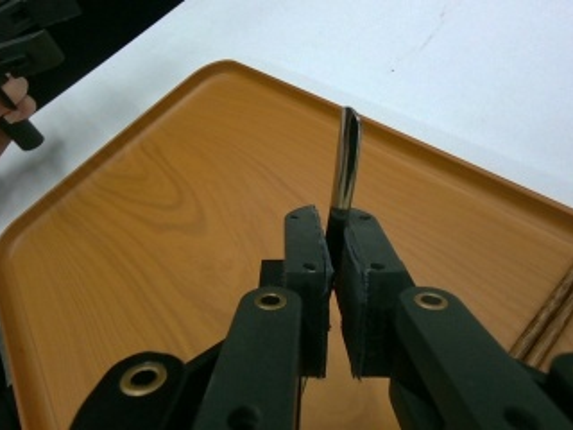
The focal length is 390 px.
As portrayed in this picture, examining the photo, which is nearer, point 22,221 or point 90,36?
point 22,221

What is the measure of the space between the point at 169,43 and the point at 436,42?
30.6 centimetres

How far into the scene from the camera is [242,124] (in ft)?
1.013

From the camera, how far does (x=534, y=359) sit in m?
0.151

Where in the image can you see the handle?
[346,169]

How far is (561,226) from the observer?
6.84 inches

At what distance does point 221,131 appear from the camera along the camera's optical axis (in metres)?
0.313

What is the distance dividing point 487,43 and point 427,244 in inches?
6.55

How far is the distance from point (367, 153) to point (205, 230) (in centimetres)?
11.7

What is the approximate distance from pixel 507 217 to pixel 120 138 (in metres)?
0.312

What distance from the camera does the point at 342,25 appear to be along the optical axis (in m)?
0.343

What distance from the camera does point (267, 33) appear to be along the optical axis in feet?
1.261

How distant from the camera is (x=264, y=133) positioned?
0.293 meters

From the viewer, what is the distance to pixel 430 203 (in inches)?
8.19

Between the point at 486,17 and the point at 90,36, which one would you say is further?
the point at 90,36

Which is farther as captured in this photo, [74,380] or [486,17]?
[486,17]

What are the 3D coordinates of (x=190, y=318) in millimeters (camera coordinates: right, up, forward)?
(-54, -59, 222)

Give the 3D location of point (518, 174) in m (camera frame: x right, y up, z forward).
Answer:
(0.123, 0.021, 0.202)
